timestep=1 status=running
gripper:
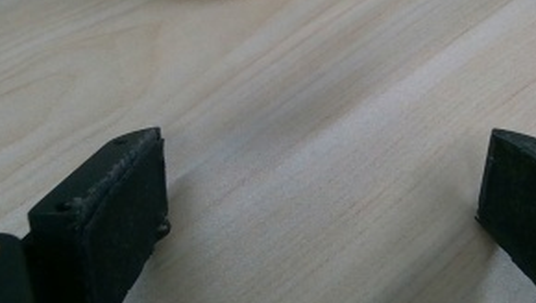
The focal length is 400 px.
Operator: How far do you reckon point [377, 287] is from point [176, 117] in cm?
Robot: 7.4 cm
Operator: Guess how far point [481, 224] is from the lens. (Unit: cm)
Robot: 10.4 cm
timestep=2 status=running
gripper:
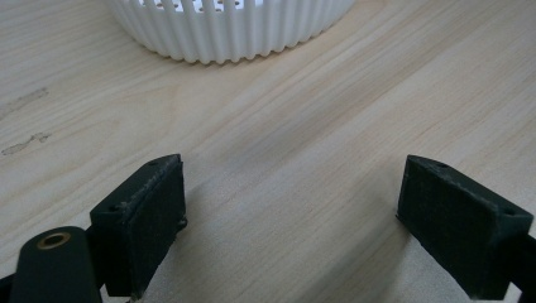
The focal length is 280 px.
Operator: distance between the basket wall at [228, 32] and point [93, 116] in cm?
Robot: 7.6 cm
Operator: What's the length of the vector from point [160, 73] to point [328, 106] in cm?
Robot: 8.8 cm
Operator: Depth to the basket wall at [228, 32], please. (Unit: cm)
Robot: 12.2 cm
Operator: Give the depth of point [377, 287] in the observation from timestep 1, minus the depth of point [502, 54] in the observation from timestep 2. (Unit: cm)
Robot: -4.5 cm
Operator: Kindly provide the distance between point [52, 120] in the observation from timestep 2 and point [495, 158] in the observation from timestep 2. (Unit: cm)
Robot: 20.2 cm
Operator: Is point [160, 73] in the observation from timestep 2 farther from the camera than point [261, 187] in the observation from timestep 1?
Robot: Yep
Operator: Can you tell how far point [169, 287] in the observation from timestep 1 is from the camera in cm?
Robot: 10.4 cm
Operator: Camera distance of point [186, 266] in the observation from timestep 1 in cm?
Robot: 10.6 cm
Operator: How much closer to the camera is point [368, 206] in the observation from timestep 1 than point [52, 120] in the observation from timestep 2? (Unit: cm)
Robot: 2.0 cm
